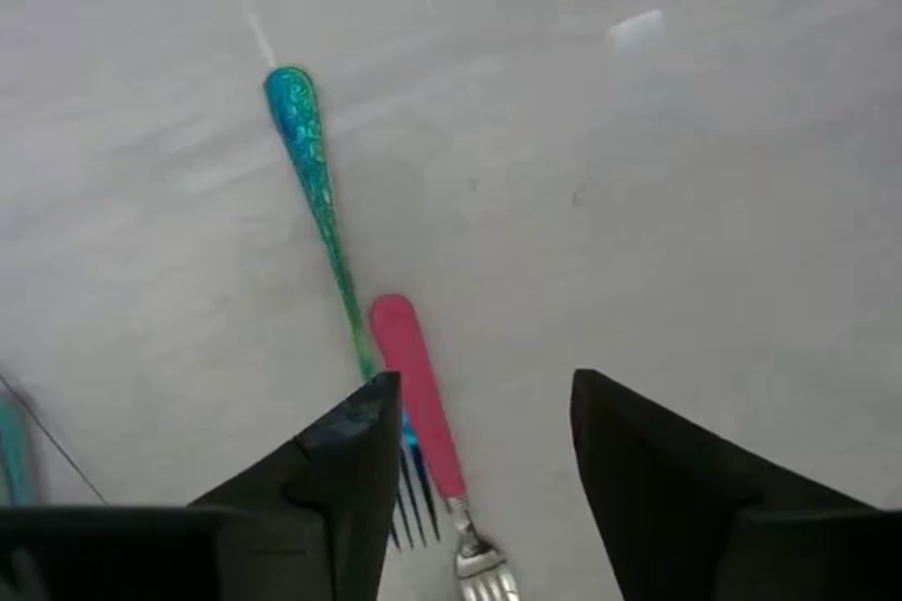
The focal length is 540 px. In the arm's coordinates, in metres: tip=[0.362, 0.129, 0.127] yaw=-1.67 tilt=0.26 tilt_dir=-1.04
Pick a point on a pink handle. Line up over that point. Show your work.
Pink handle: pixel (395, 323)
Going straight down, the gripper lands at: (393, 297)
Offset right in the image ≈ 0.000 m
Offset up in the image ≈ -0.011 m
Image right, in the arm's axes = (cos(yaw), sin(yaw)) = (cos(-1.67), sin(-1.67)) = (-0.099, -0.995)
Image up, in the arm's axes = (-sin(yaw), cos(yaw)) = (0.995, -0.099)
Move = offset right · image right + offset up · image up = 0.000 · (-0.099, -0.995) + (-0.011) · (0.995, -0.099) = (-0.011, 0.001) m
Goal = tip + move = (0.362, 0.129) + (-0.011, 0.001) = (0.351, 0.130) m
Distance to move = √((-0.011)² + 0.001²) = 0.011 m
Already lined up (within 0.02 m)? 0.011 < 0.02, so yes
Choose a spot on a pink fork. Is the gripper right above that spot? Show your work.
Pink fork: pixel (483, 573)
Going straight down, the gripper lands at: (393, 297)
Offset right in the image ≈ 0.043 m
Offset up in the image ≈ -0.142 m
Image right, in the arm's axes = (cos(yaw), sin(yaw)) = (cos(-1.67), sin(-1.67)) = (-0.099, -0.995)
Image up, in the arm's axes = (-sin(yaw), cos(yaw)) = (0.995, -0.099)
Move = offset right · image right + offset up · image up = 0.043 · (-0.099, -0.995) + (-0.142) · (0.995, -0.099) = (-0.146, -0.029) m
Goal = tip + move = (0.362, 0.129) + (-0.146, -0.029) = (0.216, 0.100) m
Distance to move = √((-0.146)² + (-0.029)²) = 0.149 m
Lined up (within 0.02 m)? 0.149 ≥ 0.02, so no
